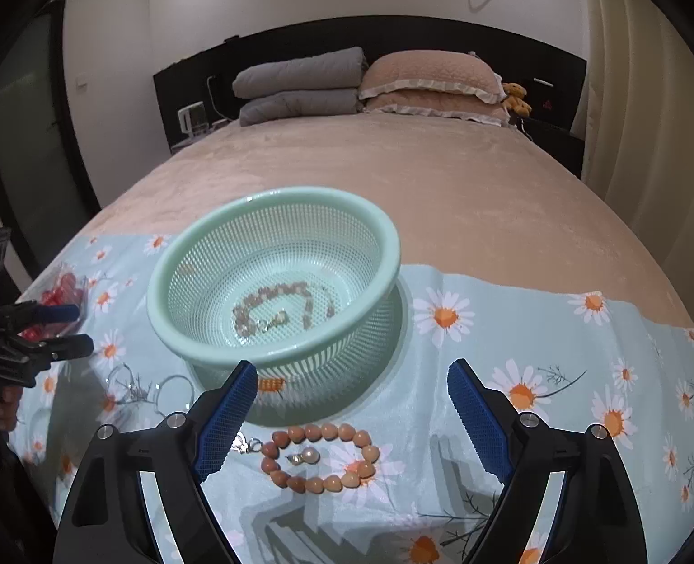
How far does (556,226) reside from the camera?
0.344m

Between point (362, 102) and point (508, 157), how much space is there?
2.636 ft

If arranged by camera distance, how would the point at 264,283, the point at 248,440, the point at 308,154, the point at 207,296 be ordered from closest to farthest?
the point at 248,440 → the point at 207,296 → the point at 264,283 → the point at 308,154

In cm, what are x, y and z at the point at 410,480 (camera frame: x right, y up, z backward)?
(4.1, -12.9, -14.4)

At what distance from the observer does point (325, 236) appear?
0.294 meters

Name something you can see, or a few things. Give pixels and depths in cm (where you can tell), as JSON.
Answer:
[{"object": "mint colander", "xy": [278, 279], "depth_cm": 29.0}, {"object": "coral bead bracelet", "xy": [321, 459]}, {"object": "daisy cloth", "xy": [531, 333], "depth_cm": 20.7}]

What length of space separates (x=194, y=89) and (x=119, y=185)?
870mm

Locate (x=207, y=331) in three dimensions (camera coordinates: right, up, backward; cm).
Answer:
(-13.2, -4.5, -23.7)

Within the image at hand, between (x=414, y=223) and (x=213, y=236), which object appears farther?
(x=414, y=223)

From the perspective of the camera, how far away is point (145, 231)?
41.4 cm

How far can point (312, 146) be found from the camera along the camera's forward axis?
2.178 feet

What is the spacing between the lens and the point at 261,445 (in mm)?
168

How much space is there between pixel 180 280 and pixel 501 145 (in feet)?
2.883

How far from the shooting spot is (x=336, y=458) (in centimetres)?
16.2

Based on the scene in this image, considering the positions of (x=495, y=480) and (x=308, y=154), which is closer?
(x=495, y=480)

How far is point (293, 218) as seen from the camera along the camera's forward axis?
29.2 centimetres

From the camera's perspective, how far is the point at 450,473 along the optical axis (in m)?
0.142

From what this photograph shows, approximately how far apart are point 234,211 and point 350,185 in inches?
9.09
